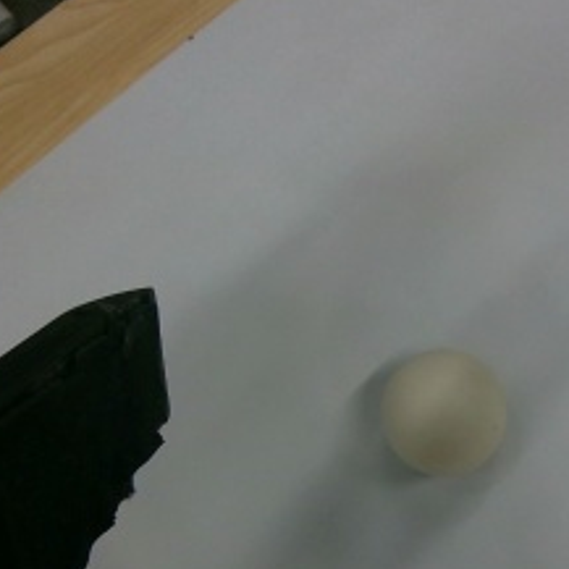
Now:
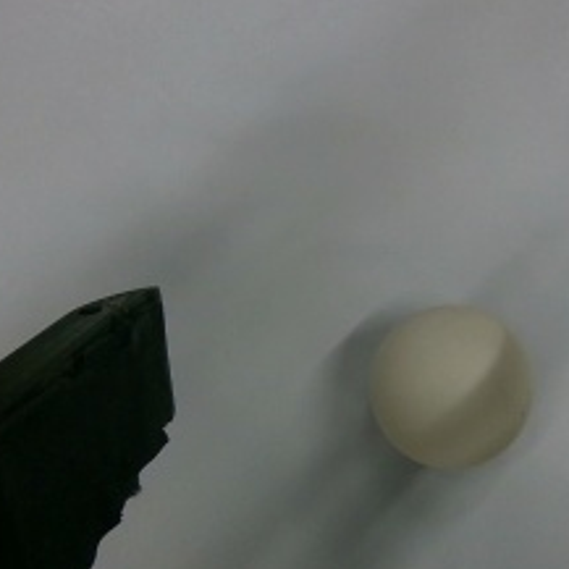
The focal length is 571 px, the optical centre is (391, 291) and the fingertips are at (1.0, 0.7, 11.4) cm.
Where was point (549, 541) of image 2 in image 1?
[535, 542]
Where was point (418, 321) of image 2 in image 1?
[415, 361]
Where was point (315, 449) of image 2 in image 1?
[337, 470]
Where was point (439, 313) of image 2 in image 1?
[433, 354]
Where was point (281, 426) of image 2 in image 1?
[310, 452]
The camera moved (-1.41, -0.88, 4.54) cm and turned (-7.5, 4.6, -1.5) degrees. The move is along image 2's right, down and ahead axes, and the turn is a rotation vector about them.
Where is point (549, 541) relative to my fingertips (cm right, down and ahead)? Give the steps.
In image 1: (535, 542)
Lens distortion: small
Without the rotation = (535, 542) rotated by (7.5, -4.6, 1.5) degrees = (476, 457)
Shift in y = 457 − 541 = -84 px
Pixels from centre = 457 − 291 = 166 px
Depth = (focal length × move down − pixels from centre × move ahead) / shift = (571 × (-0.88) − 166 × 4.54) / (-84) = (-502.48 − 753.64) / (-84) = -1256.12 / (-84) = 15.0 cm
Right of the camera = (x − centre x) × depth / focal length = (549 − 391) × 15.0 / 571 = 4.2 cm
Down from the camera = (y − centre y) × depth / focal length = (541 − 291) × 15.0 / 571 = 6.6 cm
Offset = (right, down, depth) − fingertips = (4.2, 6.6, 15.0) − (1.0, 0.7, 11.4) = (3.2, 5.9, 3.6) cm
Between the fingers? no
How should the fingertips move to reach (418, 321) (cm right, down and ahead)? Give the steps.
In image 1: (415, 361)
Lens distortion: small
Without the rotation = (415, 361) rotated by (7.5, -4.6, 1.5) degrees = (368, 286)
Shift in x = 368 − 418 = -50 px
Pixels from centre = 368 − 391 = -23 px
Depth = (focal length × move right − pixels from centre × move ahead) / shift = (571 × (-1.41) − (-23) × 4.54) / (-50) = (-805.11 − (-104.42)) / (-50) = -700.69 / (-50) = 14.0 cm
Right of the camera = (x − centre x) × depth / focal length = (418 − 391) × 14.0 / 571 = 0.7 cm
Down from the camera = (y − centre y) × depth / focal length = (321 − 291) × 14.0 / 571 = 0.7 cm
Offset = (right, down, depth) − fingertips = (0.7, 0.7, 14.0) − (1.0, 0.7, 11.4) = (-0.3, 0.0, 2.6) cm
Between the fingers? no
